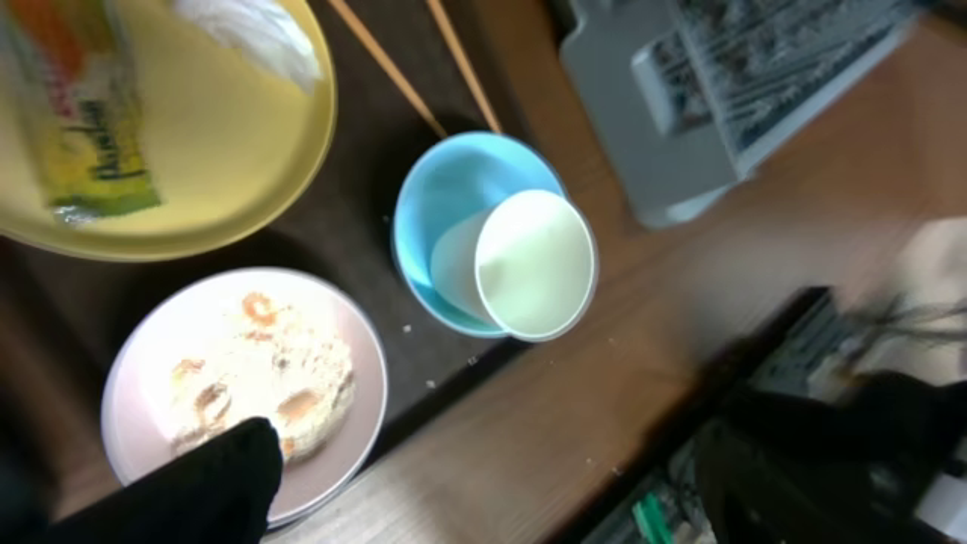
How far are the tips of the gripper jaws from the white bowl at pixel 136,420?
19.6 centimetres
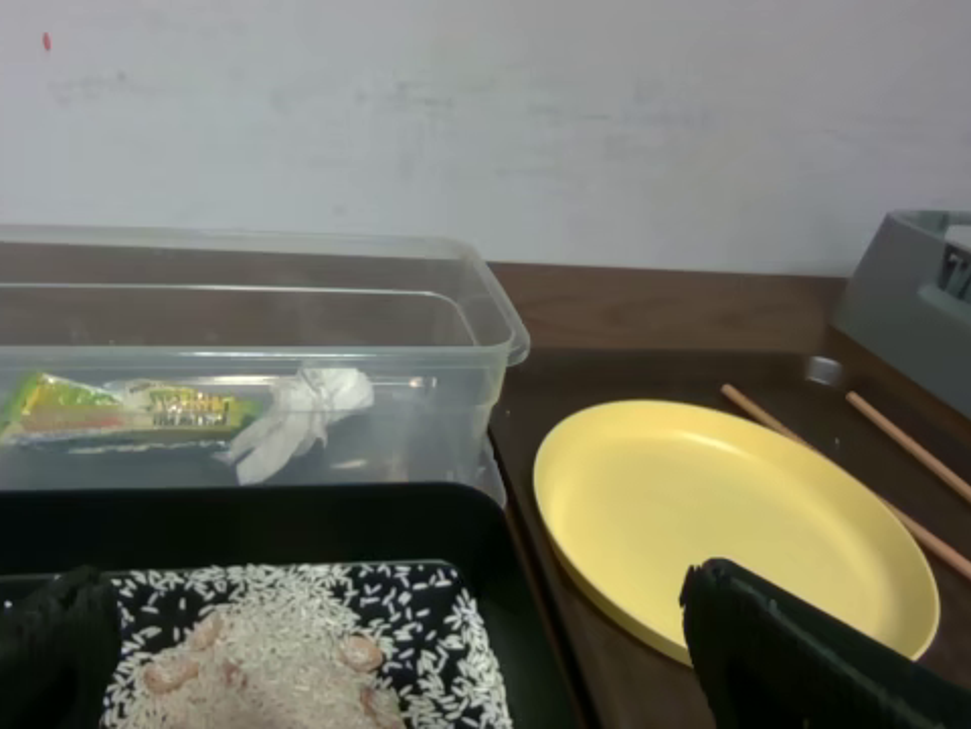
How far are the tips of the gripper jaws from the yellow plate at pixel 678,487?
30.8 centimetres
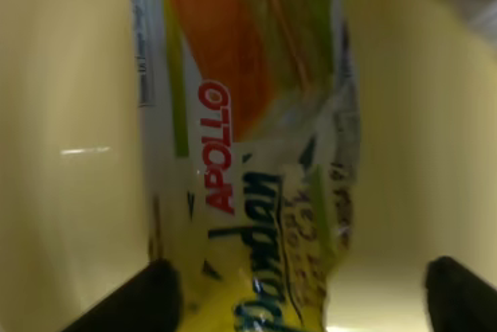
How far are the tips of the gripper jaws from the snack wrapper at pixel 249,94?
4.3 centimetres
